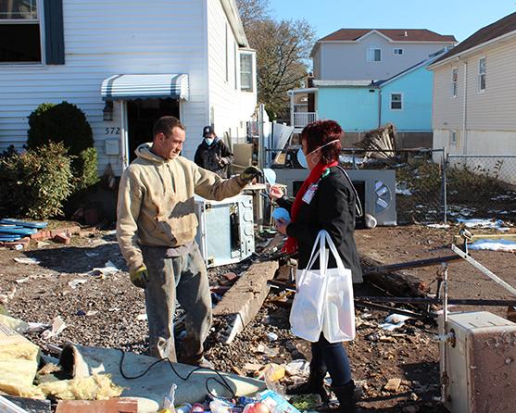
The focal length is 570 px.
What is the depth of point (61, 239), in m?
9.48
